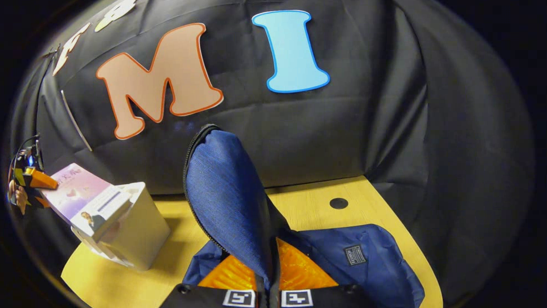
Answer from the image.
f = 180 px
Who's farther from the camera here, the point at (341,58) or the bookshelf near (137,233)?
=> The point at (341,58).
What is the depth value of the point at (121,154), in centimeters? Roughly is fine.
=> 50 centimeters.
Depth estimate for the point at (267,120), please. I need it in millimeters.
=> 537 millimeters.
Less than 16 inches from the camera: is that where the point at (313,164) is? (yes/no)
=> No.
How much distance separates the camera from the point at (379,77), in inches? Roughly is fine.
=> 21 inches.
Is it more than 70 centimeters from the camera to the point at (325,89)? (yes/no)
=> No.
